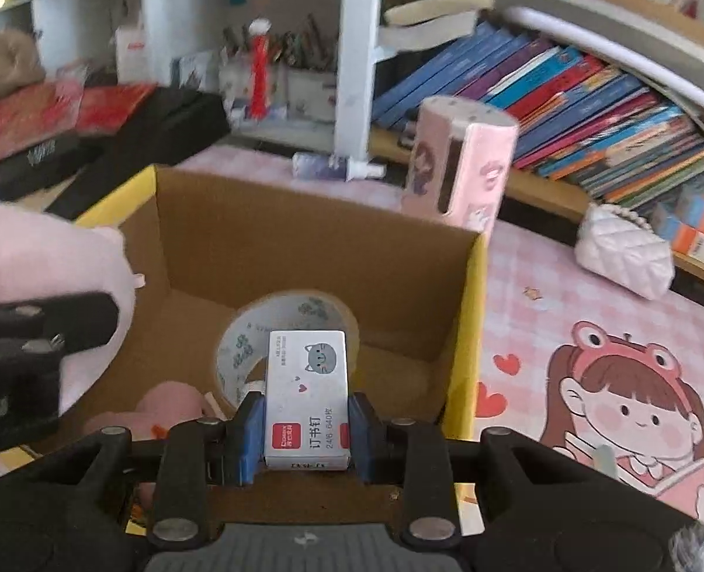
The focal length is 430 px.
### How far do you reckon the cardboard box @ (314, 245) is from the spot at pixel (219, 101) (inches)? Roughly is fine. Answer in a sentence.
It's about 18 inches.

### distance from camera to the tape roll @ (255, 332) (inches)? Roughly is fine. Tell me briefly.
Approximately 10 inches.

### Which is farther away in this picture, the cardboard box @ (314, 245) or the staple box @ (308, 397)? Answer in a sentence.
The cardboard box lies farther out.

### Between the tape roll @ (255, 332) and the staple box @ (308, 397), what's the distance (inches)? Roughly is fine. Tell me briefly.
5 inches

